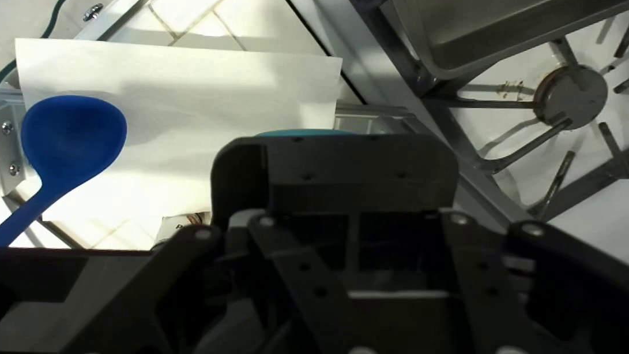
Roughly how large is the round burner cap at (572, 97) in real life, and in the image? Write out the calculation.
Physical size ≈ 6.7 cm
Opposite edges: (541, 82), (599, 111)
Size in pixels = sqrt((599 - 541)^2 + (111 - 82)^2) = 65 px
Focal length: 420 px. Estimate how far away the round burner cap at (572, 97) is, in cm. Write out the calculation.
Distance = focal length * physical size / size in pixels = 420 * 6.7 / 65 = 43.3 cm
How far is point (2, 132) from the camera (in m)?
0.38
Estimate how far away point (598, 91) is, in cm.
45.0
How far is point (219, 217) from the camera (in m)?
0.17
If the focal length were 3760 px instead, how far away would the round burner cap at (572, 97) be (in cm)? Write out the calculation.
Distance = focal length * physical size / size in pixels = 3760 * 6.7 / 65 = 387.6 cm
